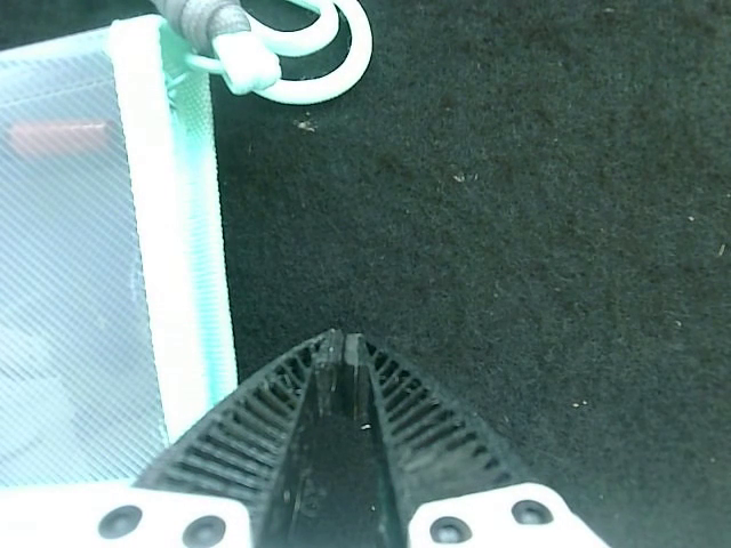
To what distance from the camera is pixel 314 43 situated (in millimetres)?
157

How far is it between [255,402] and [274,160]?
0.08m

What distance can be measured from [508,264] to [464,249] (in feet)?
0.04

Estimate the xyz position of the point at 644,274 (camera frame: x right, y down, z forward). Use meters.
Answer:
(0.078, 0.002, 0.142)

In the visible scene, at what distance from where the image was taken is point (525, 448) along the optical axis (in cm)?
14.0

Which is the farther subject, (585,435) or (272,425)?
(585,435)

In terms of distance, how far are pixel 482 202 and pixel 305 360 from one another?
0.225 feet

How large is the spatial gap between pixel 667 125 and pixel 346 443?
0.13 m

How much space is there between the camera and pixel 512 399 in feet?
0.47

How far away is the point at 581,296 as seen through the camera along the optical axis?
143 millimetres

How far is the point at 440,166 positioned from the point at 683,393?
90 millimetres

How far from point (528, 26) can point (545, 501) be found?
135 mm

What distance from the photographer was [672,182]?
14.5cm

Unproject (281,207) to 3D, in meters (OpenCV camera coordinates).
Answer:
(-0.024, -0.018, 0.157)

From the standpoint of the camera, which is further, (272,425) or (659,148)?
(659,148)

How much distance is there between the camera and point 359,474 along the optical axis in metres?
0.14

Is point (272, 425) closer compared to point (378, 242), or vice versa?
point (272, 425)

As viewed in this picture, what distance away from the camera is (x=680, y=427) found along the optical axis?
0.447 ft

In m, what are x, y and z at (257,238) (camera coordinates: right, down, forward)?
(-0.031, -0.009, 0.156)

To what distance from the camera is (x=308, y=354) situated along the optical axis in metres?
0.12

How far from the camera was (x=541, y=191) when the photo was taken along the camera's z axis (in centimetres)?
14.9
